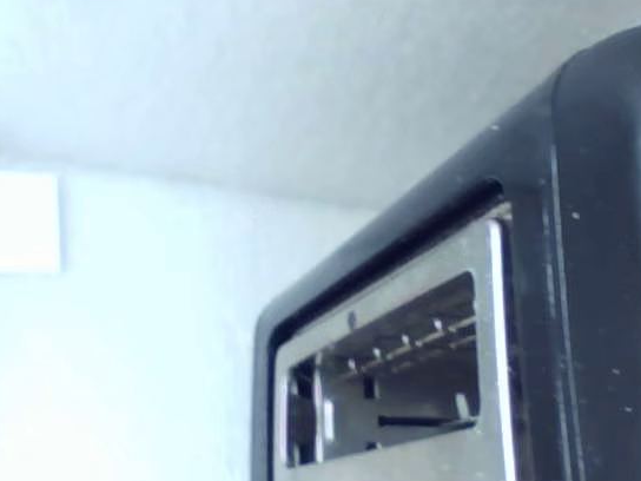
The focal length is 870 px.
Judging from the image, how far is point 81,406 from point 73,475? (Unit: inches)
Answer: Just about 1.5 inches.
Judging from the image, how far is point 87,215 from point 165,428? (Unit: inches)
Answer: Just about 5.5 inches.
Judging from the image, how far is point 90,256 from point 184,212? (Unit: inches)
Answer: Just about 2.7 inches.
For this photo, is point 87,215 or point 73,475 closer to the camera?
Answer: Point 73,475 is closer.
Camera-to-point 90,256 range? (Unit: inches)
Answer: Estimated at 20.6 inches.
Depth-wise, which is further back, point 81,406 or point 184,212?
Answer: I think point 184,212.
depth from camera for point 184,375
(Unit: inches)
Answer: Estimated at 20.0 inches.
